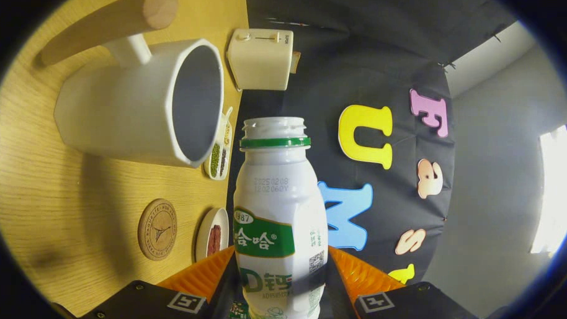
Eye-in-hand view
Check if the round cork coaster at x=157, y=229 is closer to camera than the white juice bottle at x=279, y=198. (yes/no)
No
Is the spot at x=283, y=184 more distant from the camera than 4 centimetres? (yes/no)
Yes
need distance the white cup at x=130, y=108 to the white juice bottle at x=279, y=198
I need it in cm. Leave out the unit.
8.7
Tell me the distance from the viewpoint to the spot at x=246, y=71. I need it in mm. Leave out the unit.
581
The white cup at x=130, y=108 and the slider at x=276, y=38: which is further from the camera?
slider
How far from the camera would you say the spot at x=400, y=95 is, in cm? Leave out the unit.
107.7
